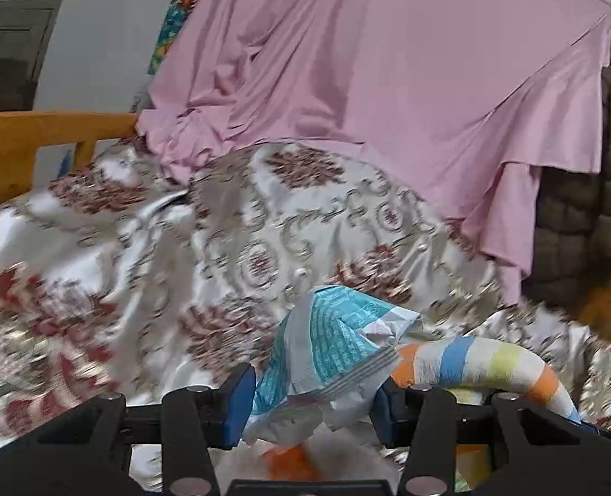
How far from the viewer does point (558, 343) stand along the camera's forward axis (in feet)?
1.95

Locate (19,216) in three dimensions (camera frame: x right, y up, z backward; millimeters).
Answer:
(-283, 36, -324)

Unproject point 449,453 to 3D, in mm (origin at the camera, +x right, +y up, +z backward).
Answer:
(28, -40, -68)

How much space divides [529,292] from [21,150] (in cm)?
103.4

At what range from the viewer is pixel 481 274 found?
0.77m

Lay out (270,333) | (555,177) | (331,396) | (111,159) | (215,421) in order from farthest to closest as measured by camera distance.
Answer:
(555,177), (111,159), (270,333), (331,396), (215,421)

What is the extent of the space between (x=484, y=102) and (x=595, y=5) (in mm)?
678

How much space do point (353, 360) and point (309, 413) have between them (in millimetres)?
24

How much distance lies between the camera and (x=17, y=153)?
0.46 meters

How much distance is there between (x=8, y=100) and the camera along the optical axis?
1.18 meters

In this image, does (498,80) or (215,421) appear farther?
(498,80)

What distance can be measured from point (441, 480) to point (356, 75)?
1132 millimetres

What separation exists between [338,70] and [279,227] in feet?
2.06

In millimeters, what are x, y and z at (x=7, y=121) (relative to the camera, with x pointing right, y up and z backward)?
(-399, 179, -412)

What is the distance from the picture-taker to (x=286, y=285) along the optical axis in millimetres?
624

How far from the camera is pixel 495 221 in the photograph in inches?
33.45

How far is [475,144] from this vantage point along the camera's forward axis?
1072 millimetres

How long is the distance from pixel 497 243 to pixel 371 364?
0.83 meters

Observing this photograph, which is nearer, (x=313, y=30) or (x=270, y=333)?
(x=270, y=333)

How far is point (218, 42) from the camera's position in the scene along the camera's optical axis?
1067 mm

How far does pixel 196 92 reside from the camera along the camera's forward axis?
3.575 ft

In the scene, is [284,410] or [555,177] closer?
[284,410]

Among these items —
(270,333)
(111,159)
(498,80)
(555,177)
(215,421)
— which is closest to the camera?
(215,421)
